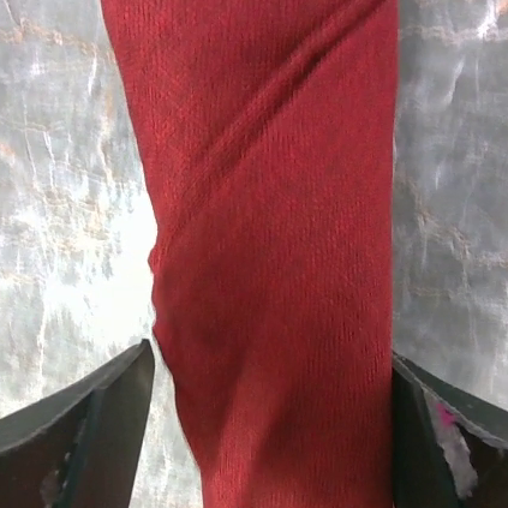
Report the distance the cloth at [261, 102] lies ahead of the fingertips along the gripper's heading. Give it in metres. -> 0.023 m
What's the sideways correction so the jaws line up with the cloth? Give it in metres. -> right by 0.001 m
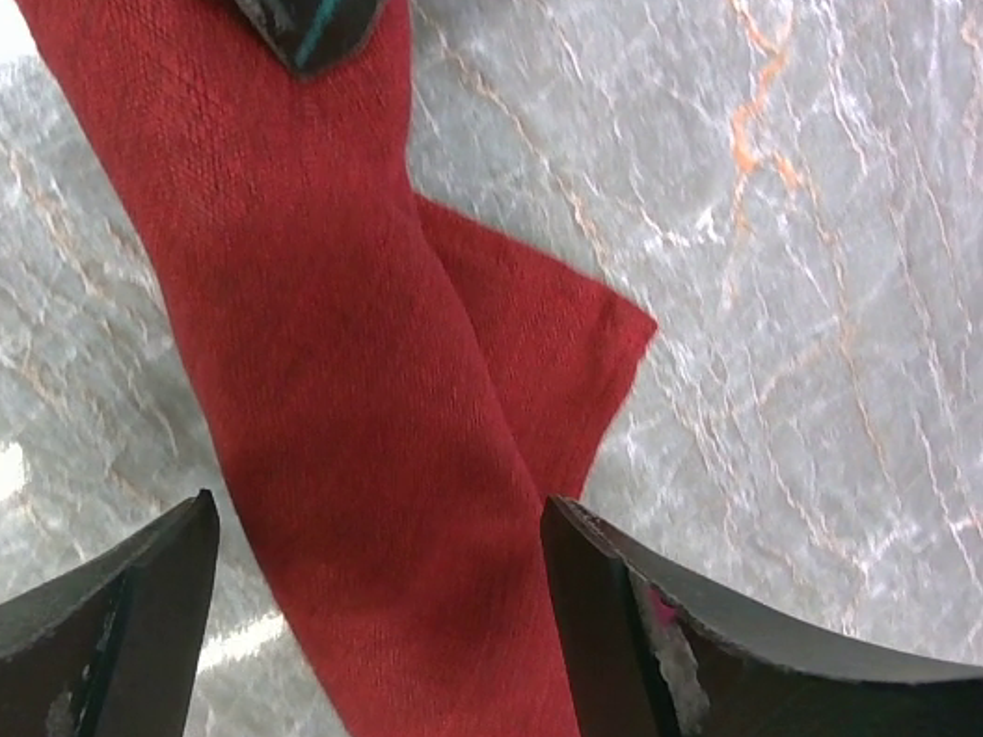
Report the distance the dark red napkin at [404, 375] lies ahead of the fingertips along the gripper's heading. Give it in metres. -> 0.018 m
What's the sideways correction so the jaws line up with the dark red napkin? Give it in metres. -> right by 0.005 m
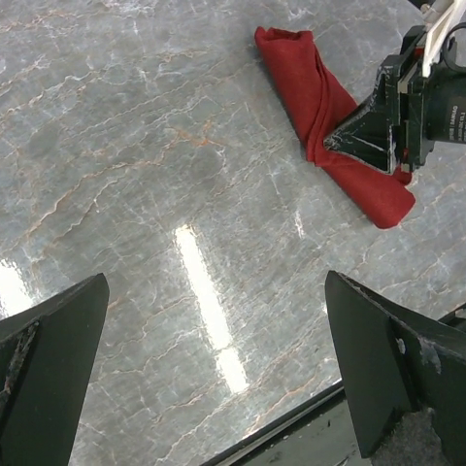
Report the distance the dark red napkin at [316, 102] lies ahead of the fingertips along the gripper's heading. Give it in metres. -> 0.255 m
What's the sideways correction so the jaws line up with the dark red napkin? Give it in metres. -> right by 0.097 m
